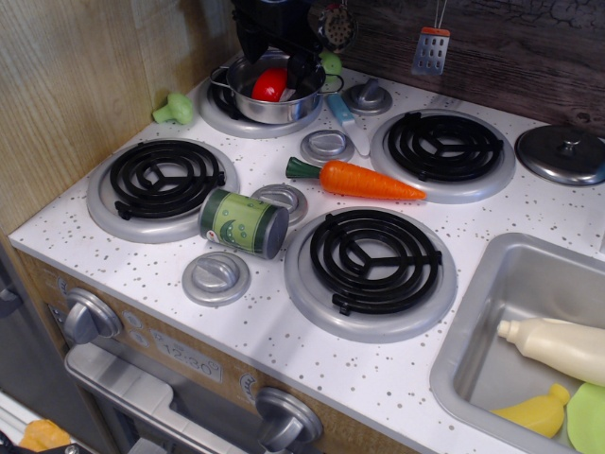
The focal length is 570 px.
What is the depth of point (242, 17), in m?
0.543
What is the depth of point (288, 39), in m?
0.516
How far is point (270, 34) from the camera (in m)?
0.521
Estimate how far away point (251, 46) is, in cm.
56.9
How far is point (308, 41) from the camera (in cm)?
51.6
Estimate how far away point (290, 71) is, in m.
0.544
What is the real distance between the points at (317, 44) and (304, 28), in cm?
2.1
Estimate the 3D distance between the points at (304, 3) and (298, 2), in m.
0.014
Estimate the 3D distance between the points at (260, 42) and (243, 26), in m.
0.040
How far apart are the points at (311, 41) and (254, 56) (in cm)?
9.0
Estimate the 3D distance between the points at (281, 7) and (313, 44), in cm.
4.6
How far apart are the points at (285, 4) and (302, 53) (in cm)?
5.5
